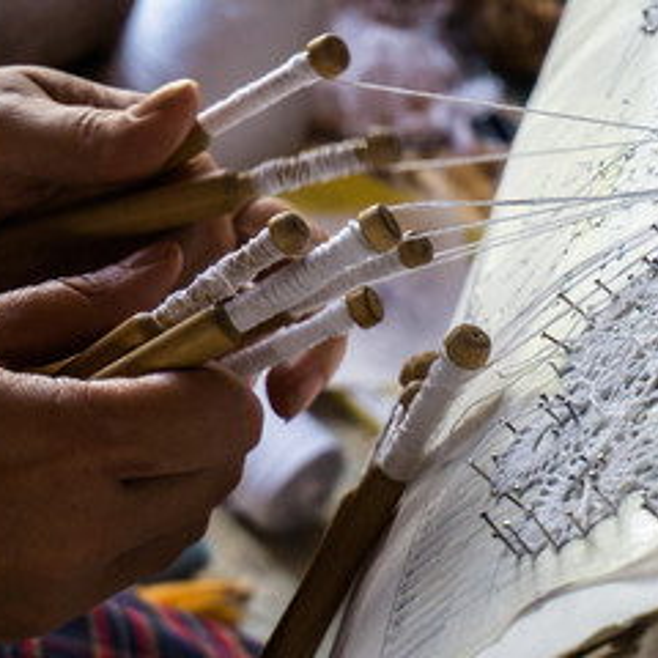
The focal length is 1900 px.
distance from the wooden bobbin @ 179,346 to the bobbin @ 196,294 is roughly 0.02 metres
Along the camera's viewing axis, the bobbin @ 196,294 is 0.52 metres out.
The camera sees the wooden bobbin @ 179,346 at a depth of 0.51 metres.
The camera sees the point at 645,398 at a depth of 0.46 metres.
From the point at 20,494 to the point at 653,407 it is 0.17 metres.
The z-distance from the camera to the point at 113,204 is 0.62 metres.
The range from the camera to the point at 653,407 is 0.46 metres.
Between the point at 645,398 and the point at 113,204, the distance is 0.23 metres.
